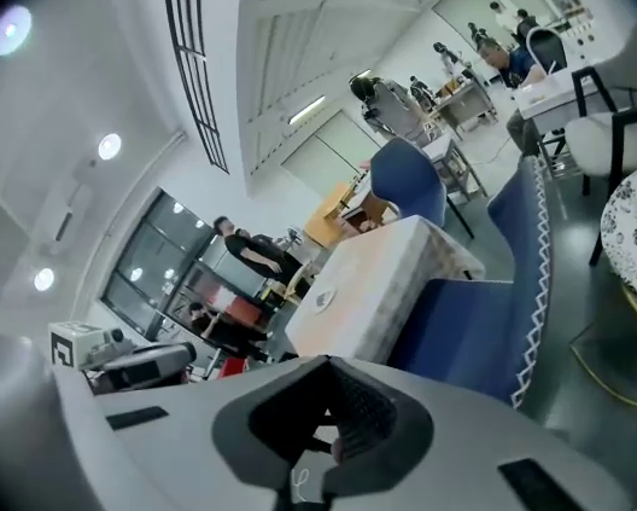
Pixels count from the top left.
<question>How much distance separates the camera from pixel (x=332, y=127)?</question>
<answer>4.74 m</answer>
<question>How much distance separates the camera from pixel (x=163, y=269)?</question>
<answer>3.92 m</answer>
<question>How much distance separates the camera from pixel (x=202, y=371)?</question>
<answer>3.52 m</answer>
